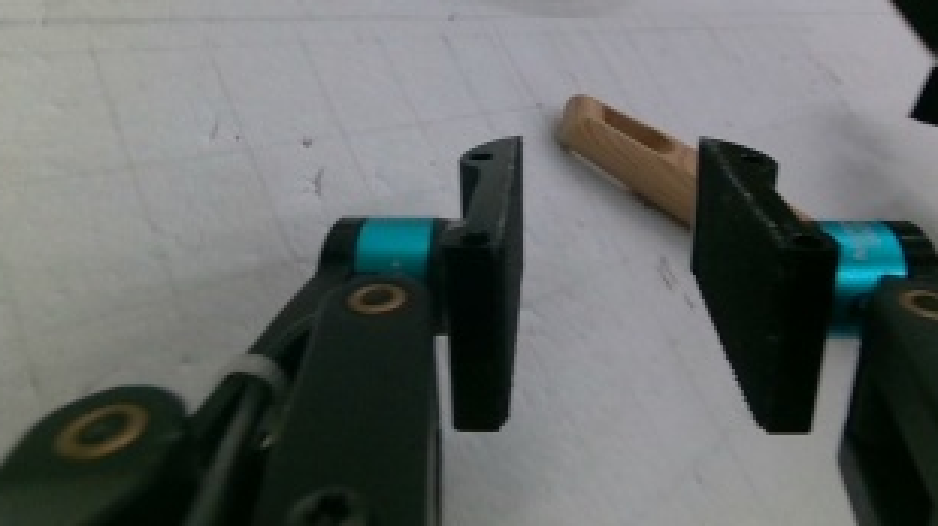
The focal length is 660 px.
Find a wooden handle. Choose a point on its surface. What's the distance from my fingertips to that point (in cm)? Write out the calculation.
Where the fingertips would meet: at (603, 212), depth ≈ 11.4 cm
Wooden handle: at (639, 155), depth ≈ 17.3 cm
Forward = object depth - fingertip depth = 17.3 - 11.4 = 5.9 cm
Right of the fingertips ≈ 1.5 cm
Down from the fingertips ≈ -1.1 cm
Distance = sqrt(forward^2 + right^2 + down^2) = sqrt(5.9^2 + 1.5^2 + (-1.1)^2) = 6.2 cm
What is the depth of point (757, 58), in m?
0.281
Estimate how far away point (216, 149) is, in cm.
11.9
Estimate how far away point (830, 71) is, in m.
0.325
